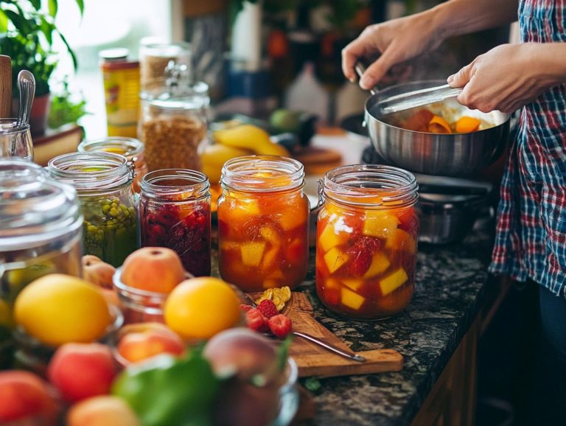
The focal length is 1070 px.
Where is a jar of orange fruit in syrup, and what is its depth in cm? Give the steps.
Position in the image: (366, 241)
Edge pixels: (362, 318), (371, 166)
Size in the image = √((371 - 362)² + (318 - 166)²) = 152 px
Physical size ≈ 15.4 cm
Distance = focal length · physical size / size in the image = 1070 · 15.4 / 152 = 108.4 cm
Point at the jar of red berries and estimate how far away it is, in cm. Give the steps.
Position in the image: (177, 216)
Edge pixels: (162, 169), (197, 276)
Size in the image = √((197 - 162)² + (276 - 169)²) = 113 px
Physical size ≈ 11.6 cm
Distance = focal length · physical size / size in the image = 1070 · 11.6 / 113 = 109.8 cm
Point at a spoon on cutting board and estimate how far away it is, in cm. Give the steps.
Position in the image: (314, 339)
Edge pixels: (242, 293), (364, 361)
Size in the image = √((364 - 242)² + (361 - 293)²) = 140 px
Physical size ≈ 13.4 cm
Distance = focal length · physical size / size in the image = 1070 · 13.4 / 140 = 102.4 cm
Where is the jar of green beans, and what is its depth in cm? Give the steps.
Position in the image: (103, 202)
Edge pixels: (84, 153), (124, 258)
Size in the image = √((124 - 84)² + (258 - 153)²) = 112 px
Physical size ≈ 11.4 cm
Distance = focal length · physical size / size in the image = 1070 · 11.4 / 112 = 108.9 cm
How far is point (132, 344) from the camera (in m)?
0.856
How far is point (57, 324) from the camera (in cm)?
85.0
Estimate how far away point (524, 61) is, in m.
1.025
